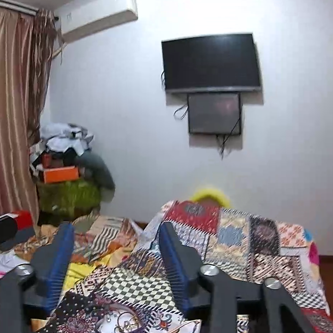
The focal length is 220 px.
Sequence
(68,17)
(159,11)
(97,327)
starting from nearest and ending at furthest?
(97,327) → (159,11) → (68,17)

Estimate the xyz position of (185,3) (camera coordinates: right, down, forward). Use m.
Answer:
(0.249, -1.351, 1.498)

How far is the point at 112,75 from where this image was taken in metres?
1.83

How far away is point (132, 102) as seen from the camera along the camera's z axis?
180.9 cm

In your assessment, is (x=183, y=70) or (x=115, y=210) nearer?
(x=183, y=70)

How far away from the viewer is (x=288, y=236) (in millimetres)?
822

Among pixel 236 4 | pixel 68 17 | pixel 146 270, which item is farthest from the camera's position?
pixel 68 17

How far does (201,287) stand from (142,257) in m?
0.71

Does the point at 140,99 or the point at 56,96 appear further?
the point at 56,96

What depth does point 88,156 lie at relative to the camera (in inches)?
68.84

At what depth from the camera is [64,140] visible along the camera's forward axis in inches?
67.04

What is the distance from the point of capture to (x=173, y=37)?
159.3cm

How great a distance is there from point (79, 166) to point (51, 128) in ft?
1.58

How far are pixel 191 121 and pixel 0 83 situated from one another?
1692 millimetres

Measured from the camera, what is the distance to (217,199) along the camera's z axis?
1687 mm

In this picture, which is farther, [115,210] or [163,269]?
[115,210]

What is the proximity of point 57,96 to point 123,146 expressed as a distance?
38.36 inches

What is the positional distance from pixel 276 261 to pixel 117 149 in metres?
1.56

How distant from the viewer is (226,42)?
141.0 centimetres

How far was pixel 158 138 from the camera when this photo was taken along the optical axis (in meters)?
1.78

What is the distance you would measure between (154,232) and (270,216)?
3.649ft

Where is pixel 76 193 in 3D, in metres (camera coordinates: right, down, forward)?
(-0.728, 0.222, 1.688)

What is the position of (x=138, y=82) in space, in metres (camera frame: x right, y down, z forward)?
(-0.208, -0.705, 1.761)
